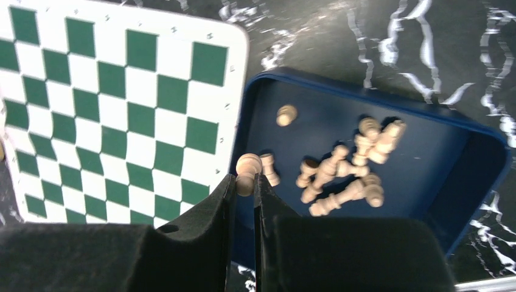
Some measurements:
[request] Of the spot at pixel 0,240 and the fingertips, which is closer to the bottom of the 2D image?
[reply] The spot at pixel 0,240
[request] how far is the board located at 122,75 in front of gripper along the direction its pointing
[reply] About 15.9 cm
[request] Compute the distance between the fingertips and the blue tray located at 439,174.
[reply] About 18.7 cm
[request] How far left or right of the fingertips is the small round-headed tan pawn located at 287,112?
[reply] Right by 3.5 cm
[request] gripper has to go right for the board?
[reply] No
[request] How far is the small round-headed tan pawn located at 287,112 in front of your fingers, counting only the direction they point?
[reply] About 9.1 cm
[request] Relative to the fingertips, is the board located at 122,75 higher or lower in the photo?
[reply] Higher
